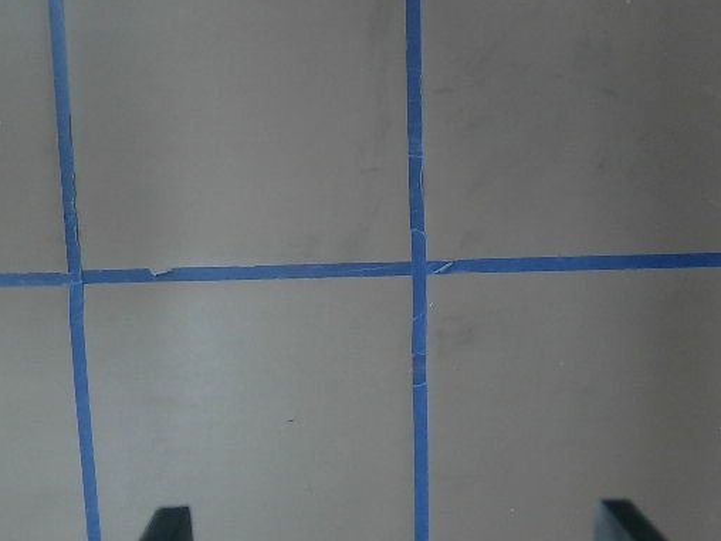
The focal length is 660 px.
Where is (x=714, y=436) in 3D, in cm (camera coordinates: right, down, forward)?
(25.1, 11.8, 47.2)

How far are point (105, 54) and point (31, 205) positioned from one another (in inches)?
4.65

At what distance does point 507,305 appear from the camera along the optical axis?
0.47 m

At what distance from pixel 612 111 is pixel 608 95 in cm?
1.1

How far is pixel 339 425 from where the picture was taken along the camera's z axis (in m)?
0.48

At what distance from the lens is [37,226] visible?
0.46 meters

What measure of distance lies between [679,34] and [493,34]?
12.2 cm

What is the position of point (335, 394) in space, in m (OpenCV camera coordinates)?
(-0.018, 0.089, 0.473)

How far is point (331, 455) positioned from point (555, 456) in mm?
161

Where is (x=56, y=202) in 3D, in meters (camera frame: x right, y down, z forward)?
(-0.216, -0.048, 0.462)

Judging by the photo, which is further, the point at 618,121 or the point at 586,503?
the point at 586,503

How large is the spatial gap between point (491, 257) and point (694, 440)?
196mm

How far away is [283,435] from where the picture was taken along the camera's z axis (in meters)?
0.48

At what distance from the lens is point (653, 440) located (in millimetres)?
473

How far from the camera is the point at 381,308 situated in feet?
1.53

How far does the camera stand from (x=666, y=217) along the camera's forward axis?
0.46 meters

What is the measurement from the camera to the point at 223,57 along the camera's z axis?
0.45 m

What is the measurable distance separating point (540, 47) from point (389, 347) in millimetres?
227

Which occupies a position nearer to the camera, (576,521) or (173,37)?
(173,37)

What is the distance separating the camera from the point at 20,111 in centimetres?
45.5
